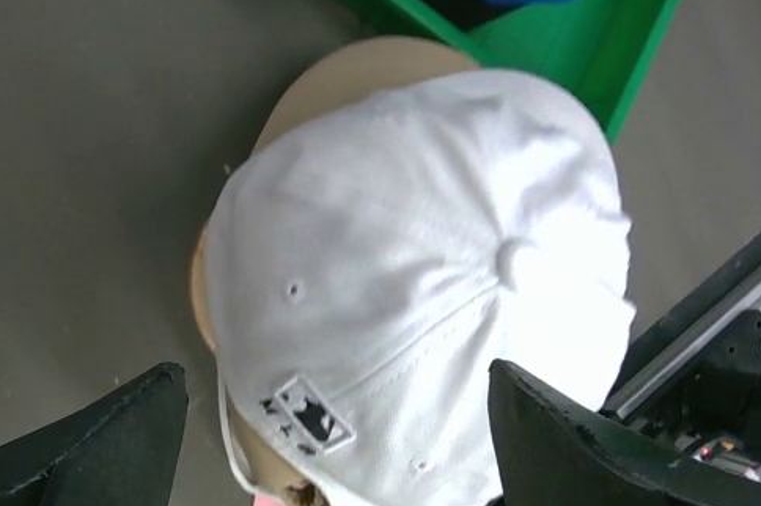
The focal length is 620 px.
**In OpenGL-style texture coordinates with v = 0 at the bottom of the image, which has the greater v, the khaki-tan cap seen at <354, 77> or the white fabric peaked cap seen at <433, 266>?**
the khaki-tan cap

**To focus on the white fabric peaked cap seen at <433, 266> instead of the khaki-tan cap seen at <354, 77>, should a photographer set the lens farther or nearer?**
nearer

